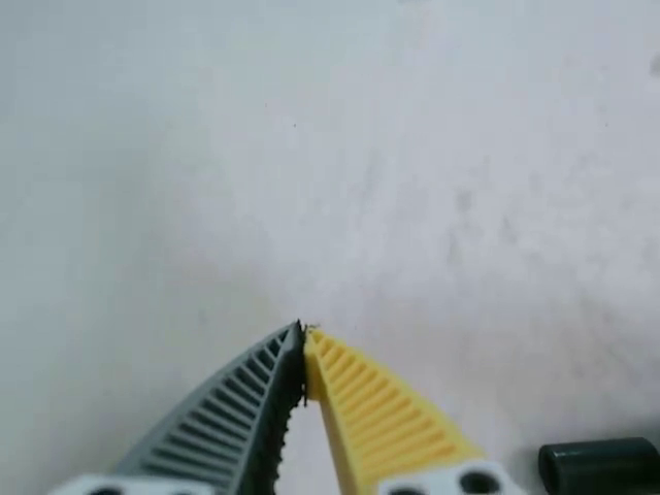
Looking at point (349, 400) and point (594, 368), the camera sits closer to point (349, 400).
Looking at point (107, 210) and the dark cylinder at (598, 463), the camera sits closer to the dark cylinder at (598, 463).
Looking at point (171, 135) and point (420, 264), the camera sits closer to point (420, 264).
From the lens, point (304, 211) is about 20.3 centimeters away.
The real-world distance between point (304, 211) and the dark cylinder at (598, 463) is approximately 14.1 centimeters.
